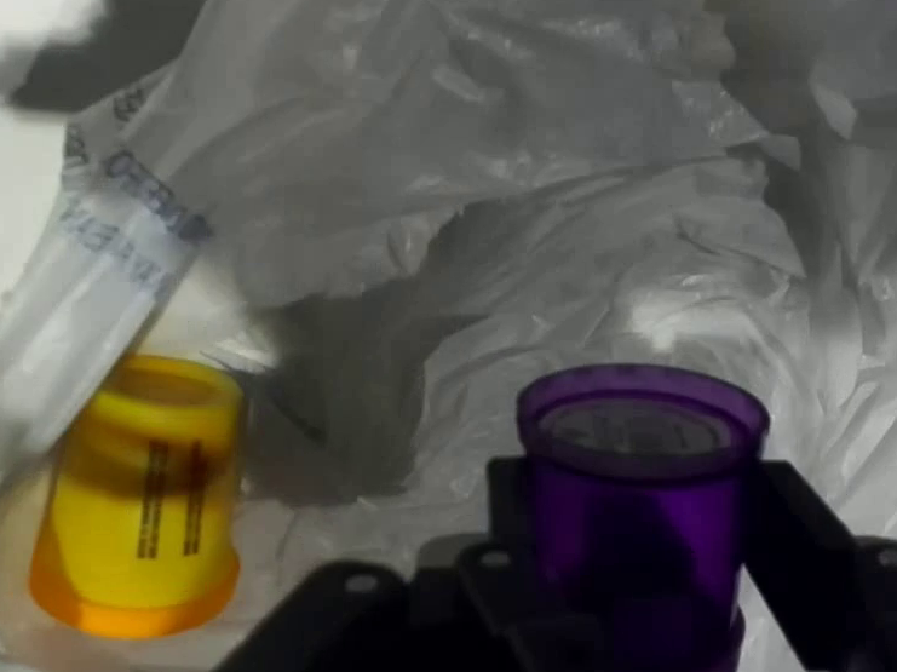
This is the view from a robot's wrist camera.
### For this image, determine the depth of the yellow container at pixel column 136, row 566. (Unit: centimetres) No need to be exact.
Somewhere near 21 centimetres.

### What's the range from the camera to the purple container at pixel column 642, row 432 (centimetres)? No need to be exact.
The depth is 17 centimetres.

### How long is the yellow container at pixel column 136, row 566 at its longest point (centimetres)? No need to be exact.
around 7 centimetres

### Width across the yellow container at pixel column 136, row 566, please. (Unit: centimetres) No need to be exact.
Around 4 centimetres, I'd say.

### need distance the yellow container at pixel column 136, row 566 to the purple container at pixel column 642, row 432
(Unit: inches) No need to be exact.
roughly 5 inches

